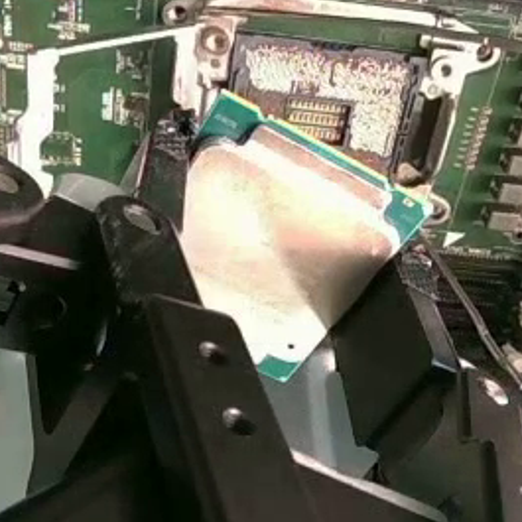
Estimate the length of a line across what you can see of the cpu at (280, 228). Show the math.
True size ≈ 4.2 cm
Opposite edges: (195, 152), (357, 297)
Size in pixels = √((357 - 195)² + (297 - 152)²) = 217 px
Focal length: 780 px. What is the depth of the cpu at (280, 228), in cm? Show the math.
Depth = focal length × true size / size in pixels = 780 × 4.2 / 217 = 15.1 cm
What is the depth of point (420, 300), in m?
0.135
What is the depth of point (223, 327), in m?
0.093
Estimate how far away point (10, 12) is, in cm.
23.3
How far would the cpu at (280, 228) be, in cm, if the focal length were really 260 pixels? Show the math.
Depth = focal length × true size / size in pixels = 260 × 4.2 / 217 = 5.0 cm
